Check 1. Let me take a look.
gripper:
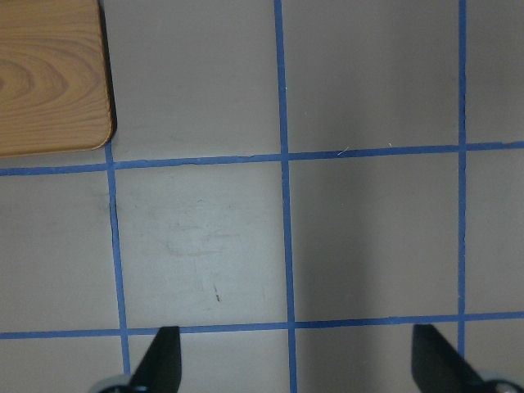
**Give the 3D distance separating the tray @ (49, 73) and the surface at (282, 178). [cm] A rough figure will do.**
35 cm

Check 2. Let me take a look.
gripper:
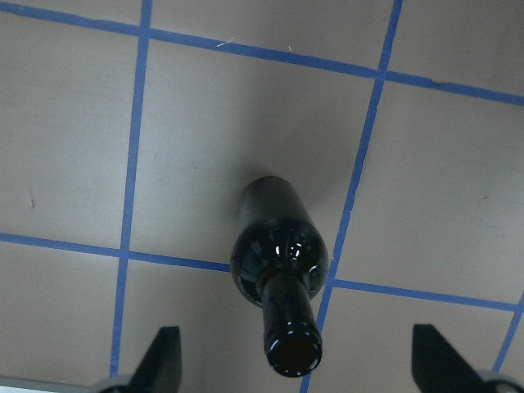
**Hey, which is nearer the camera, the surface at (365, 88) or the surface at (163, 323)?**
the surface at (365, 88)

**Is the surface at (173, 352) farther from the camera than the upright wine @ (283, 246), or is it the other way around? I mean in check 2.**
the upright wine @ (283, 246)

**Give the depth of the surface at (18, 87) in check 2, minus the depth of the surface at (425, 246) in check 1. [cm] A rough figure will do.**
-15 cm

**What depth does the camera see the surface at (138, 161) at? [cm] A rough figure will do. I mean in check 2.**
41 cm

